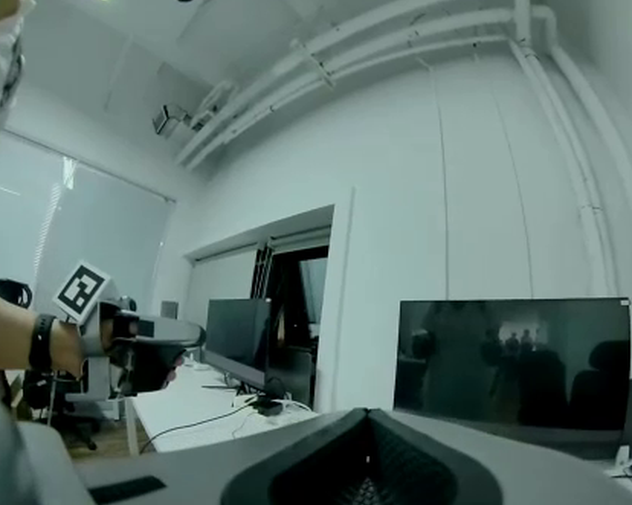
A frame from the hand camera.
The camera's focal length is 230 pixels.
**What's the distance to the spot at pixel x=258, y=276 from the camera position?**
Approx. 185 cm

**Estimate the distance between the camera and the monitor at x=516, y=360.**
Approx. 38 cm

